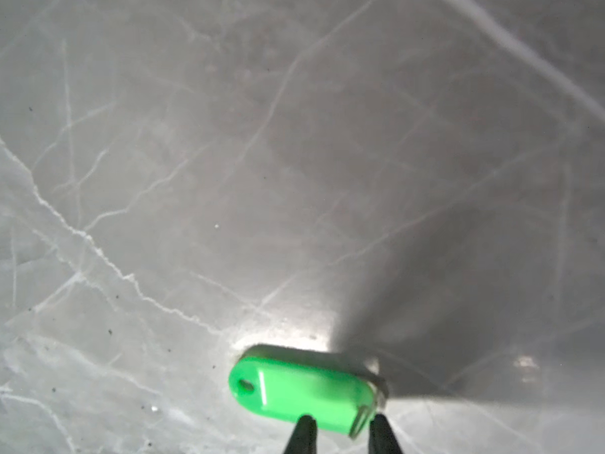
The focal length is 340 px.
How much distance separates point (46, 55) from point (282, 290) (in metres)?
0.09

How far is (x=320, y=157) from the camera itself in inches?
3.52

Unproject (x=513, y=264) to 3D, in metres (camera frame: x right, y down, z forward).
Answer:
(0.054, 0.009, 0.081)

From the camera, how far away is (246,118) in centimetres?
9.3

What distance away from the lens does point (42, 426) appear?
15.5 cm

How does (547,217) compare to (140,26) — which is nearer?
(547,217)

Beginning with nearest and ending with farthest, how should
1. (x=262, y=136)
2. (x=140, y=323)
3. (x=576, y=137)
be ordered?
(x=576, y=137) → (x=262, y=136) → (x=140, y=323)

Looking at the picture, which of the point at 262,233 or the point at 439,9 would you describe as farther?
the point at 262,233

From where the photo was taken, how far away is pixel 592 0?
6.4 centimetres

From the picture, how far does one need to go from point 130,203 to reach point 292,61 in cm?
6.5

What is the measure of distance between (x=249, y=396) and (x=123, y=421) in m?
0.06

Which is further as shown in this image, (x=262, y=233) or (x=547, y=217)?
(x=262, y=233)

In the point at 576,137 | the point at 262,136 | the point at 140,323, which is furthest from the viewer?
the point at 140,323

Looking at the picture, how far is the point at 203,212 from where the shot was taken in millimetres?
104

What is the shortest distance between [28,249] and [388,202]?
0.13 metres

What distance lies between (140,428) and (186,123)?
0.11 m

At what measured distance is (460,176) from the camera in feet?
0.26

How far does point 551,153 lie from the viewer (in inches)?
2.85

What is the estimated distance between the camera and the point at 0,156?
0.400 feet

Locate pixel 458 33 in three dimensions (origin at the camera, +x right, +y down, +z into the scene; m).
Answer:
(0.035, -0.040, 0.073)

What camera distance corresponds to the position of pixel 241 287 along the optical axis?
107 mm

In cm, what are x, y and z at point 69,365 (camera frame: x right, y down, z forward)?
(-8.8, 5.0, 13.9)
